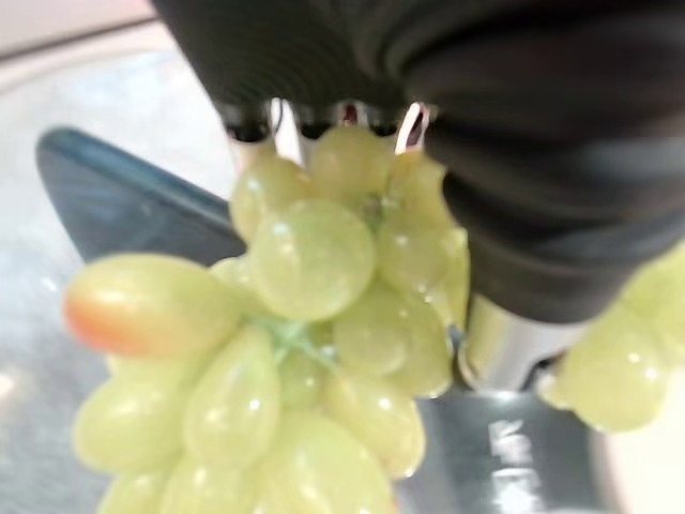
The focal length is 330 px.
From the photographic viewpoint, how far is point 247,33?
6.4cm

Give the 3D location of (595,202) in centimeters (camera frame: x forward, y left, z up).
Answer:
(4.4, -3.2, 1.0)

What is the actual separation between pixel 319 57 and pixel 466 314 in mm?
67

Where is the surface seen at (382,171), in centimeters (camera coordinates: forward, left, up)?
(10.6, -1.0, 3.4)

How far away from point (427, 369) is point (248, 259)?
0.064 meters

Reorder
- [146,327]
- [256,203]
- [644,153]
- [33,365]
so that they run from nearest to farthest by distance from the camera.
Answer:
[644,153]
[146,327]
[256,203]
[33,365]

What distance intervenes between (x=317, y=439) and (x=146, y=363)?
0.162 feet

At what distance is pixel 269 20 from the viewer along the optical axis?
0.060 m

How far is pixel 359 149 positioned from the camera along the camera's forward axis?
0.105m

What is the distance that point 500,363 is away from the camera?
0.269 ft

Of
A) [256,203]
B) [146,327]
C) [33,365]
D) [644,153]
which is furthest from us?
[33,365]

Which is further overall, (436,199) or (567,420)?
(567,420)

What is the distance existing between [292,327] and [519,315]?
2.48 inches

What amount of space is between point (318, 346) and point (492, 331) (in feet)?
0.171

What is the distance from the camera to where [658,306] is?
0.089m

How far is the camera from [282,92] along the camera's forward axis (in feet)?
0.272

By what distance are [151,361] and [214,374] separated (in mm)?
17

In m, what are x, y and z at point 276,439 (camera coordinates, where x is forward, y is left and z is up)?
(0.091, 0.020, -0.044)

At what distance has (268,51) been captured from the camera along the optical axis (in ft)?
0.226

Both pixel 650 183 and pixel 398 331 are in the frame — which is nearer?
pixel 650 183

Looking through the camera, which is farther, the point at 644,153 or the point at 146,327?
the point at 146,327

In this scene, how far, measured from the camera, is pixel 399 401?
0.108 m

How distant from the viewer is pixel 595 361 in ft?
0.282
